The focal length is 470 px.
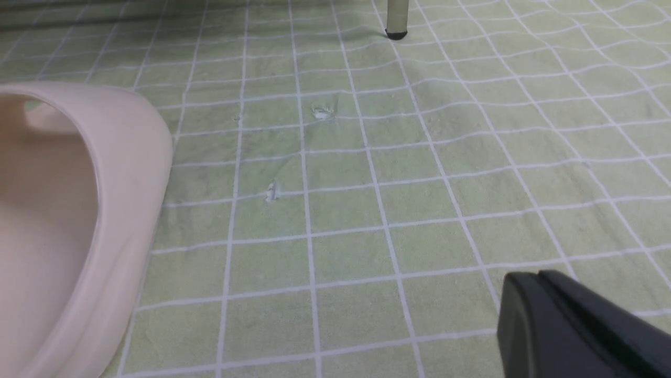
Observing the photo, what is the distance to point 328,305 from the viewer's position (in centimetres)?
25.3

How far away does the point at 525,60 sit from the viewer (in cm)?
43.1

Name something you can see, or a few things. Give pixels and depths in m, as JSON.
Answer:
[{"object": "cloth", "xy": [366, 173], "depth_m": 0.330}]

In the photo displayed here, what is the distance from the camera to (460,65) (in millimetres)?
432

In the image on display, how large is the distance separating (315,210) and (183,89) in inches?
7.77

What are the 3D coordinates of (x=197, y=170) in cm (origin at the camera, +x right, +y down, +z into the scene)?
(-9.9, -1.6, 34.0)

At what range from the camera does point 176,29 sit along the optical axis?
1.683 ft

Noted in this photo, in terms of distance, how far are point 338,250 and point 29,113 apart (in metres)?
0.235

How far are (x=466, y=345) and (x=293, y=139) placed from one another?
0.199 m

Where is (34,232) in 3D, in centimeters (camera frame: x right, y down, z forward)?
(-17.4, 2.2, 27.6)

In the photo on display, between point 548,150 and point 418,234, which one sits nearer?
point 418,234

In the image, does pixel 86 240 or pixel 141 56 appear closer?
pixel 86 240

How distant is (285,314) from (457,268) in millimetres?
99

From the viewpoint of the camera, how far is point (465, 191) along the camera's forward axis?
0.311 m

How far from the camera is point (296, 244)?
0.935 ft

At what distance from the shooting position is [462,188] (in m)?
0.313

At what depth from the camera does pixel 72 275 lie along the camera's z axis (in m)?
0.252

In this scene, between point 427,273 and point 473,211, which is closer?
point 427,273
